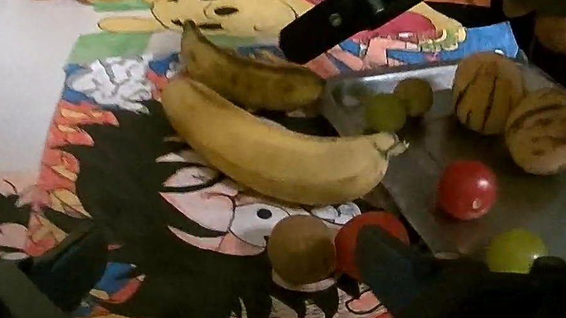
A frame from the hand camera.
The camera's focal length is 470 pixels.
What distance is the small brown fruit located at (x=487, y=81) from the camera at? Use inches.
10.2

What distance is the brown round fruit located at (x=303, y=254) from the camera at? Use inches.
6.8

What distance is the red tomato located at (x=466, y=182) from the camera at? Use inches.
8.0

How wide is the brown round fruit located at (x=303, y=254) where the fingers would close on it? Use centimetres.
2.6

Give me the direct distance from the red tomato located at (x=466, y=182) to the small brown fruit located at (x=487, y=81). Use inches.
3.5

